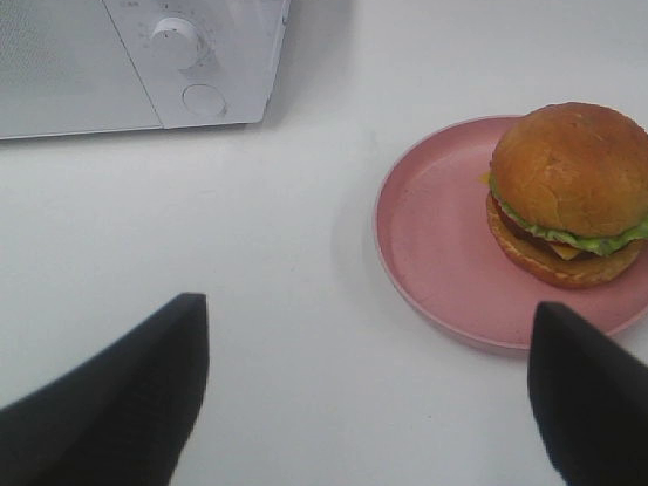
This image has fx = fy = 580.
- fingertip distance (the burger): 25.3 cm
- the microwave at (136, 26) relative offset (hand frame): left: 17.9 cm, then up: 2.4 cm, then forward: 37.9 cm
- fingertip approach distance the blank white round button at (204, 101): 40.9 cm
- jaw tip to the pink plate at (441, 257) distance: 30.9 cm
